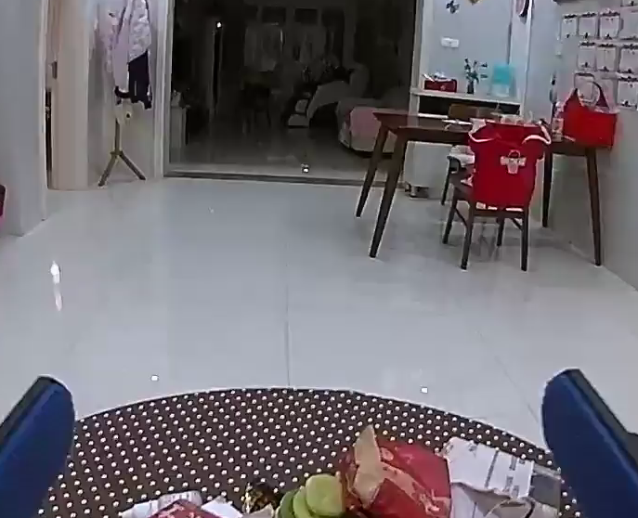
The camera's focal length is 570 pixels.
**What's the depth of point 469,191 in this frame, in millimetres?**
2985 mm

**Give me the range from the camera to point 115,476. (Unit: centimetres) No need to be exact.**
42 cm

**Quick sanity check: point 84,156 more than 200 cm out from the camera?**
yes

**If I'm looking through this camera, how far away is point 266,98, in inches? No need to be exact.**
220 in

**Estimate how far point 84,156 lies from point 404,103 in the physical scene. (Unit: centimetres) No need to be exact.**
279 cm

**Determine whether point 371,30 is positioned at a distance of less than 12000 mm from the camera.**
yes

